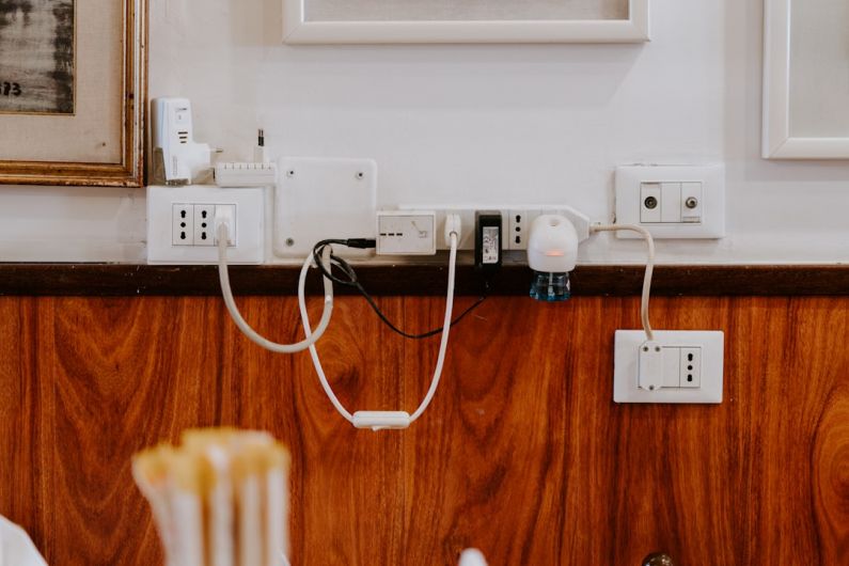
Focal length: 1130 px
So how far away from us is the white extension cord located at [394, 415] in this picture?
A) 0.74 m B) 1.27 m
B

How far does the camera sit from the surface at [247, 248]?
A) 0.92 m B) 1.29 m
B

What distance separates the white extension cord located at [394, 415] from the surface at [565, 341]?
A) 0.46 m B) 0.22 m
B

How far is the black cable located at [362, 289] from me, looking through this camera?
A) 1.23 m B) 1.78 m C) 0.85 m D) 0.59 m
A

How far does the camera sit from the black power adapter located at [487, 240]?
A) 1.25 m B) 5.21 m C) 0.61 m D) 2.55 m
A

